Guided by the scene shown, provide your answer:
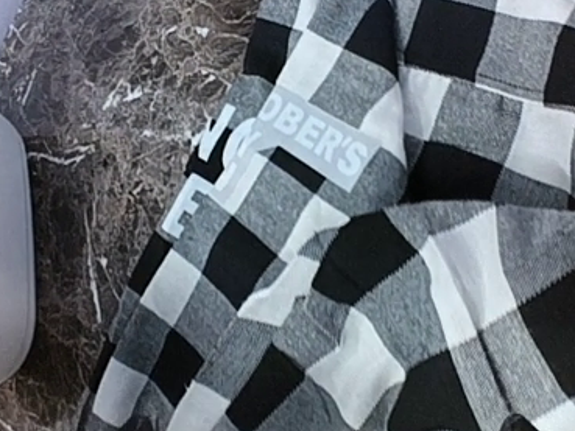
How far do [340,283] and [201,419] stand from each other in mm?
92

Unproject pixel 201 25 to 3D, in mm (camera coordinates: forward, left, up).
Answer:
(358, 62, 133)

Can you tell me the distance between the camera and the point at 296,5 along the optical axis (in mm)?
284

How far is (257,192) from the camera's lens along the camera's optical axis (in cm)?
27.4

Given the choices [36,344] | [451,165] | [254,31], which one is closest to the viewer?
[451,165]

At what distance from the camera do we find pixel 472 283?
0.176m

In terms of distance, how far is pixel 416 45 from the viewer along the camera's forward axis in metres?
0.254

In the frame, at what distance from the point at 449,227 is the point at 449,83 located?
0.305ft

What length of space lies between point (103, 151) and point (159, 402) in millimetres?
191

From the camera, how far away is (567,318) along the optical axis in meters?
0.153

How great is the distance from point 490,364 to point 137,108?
29.8 cm

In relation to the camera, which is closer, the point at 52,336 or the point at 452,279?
the point at 452,279

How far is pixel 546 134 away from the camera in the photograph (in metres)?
0.213

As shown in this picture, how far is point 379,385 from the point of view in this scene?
20.3 centimetres

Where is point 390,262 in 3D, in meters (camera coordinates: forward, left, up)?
(0.197, -0.038, -0.018)

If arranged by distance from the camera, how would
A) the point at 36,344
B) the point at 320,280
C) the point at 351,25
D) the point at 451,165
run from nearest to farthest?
the point at 320,280 < the point at 451,165 < the point at 351,25 < the point at 36,344

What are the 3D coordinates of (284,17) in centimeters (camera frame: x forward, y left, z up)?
(28.8, 0.3, 11.2)

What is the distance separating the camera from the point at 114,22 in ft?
1.385

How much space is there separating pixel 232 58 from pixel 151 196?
0.104 m

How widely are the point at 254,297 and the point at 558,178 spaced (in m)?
0.141

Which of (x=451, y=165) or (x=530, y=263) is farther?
(x=451, y=165)

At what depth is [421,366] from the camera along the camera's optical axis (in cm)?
18.9

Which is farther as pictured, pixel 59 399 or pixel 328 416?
pixel 59 399
